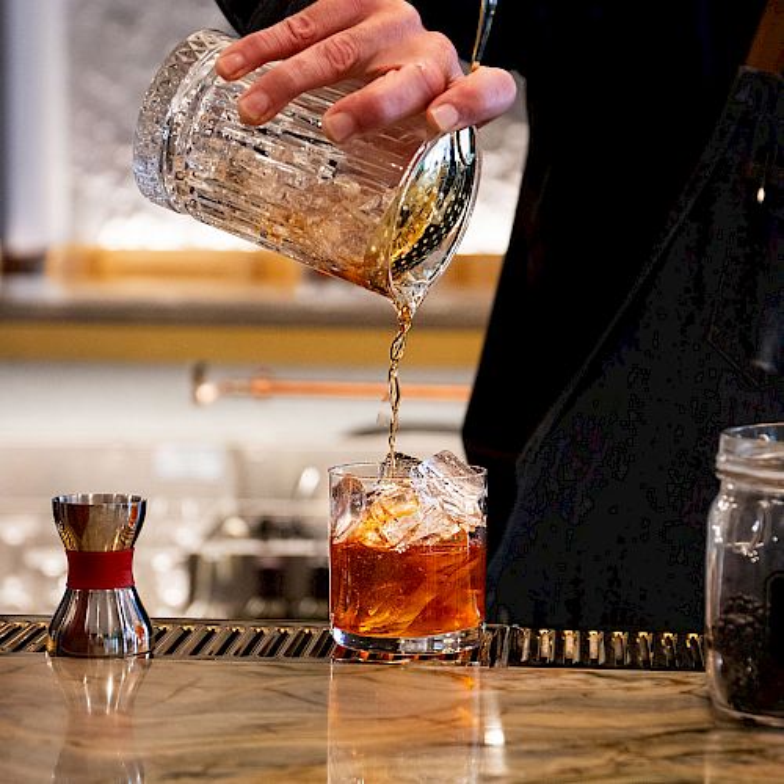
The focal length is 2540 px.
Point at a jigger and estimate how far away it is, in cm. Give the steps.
Location: (99, 577)
Endpoints: (98, 493), (101, 656)
Apparent size = √((101 − 98)² + (656 − 493)²) = 163 px
Actual size ≈ 7.8 cm
Depth = focal length × actual size / apparent size = 2540 × 7.8 / 163 = 121.5 cm
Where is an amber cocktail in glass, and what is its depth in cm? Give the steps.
Location: (408, 555)
Endpoints: (405, 653), (410, 458)
Apparent size = √((410 − 405)² + (653 − 458)²) = 195 px
Actual size ≈ 9.2 cm
Depth = focal length × actual size / apparent size = 2540 × 9.2 / 195 = 119.8 cm
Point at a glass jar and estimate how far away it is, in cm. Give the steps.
Location: (306, 177)
Endpoints: (140, 115), (463, 234)
Apparent size = √((463 − 140)² + (234 − 115)²) = 344 px
Actual size ≈ 17.1 cm
Depth = focal length × actual size / apparent size = 2540 × 17.1 / 344 = 126.3 cm
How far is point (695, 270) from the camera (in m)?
1.518
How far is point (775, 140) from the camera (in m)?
1.499
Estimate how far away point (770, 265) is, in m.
1.508
